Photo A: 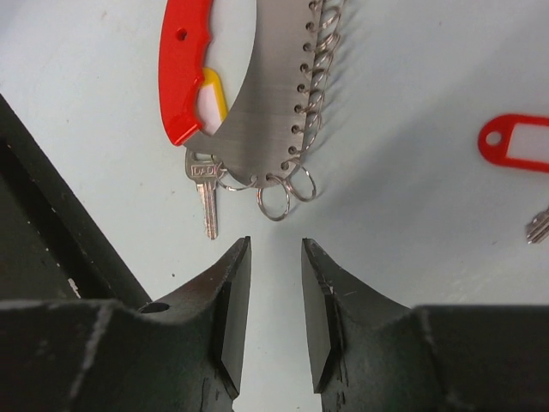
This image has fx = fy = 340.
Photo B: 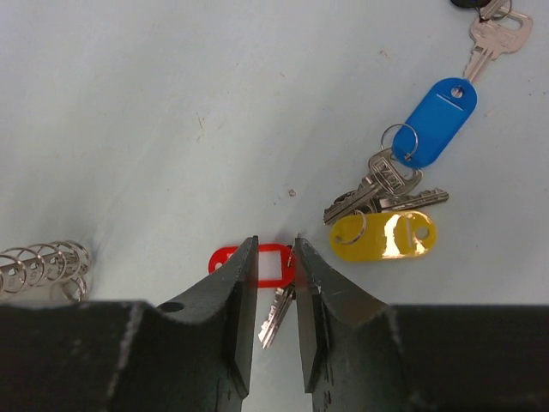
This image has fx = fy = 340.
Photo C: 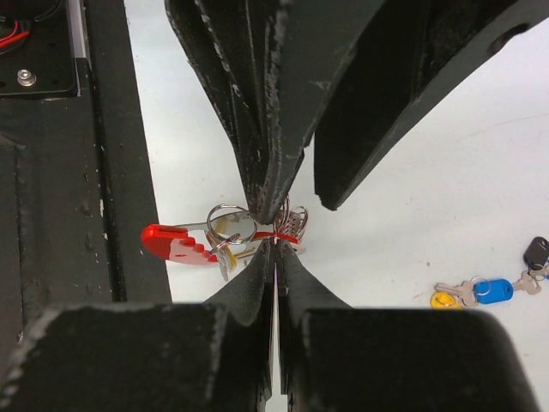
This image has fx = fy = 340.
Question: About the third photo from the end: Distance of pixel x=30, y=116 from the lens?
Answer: 22.6 centimetres.

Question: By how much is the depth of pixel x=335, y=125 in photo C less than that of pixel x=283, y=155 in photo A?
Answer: 5.7 centimetres.

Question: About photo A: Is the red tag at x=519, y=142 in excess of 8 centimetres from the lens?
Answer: Yes.

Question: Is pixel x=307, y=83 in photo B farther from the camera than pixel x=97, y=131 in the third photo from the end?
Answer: No.

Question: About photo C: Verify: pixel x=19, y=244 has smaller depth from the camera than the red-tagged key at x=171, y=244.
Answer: No.

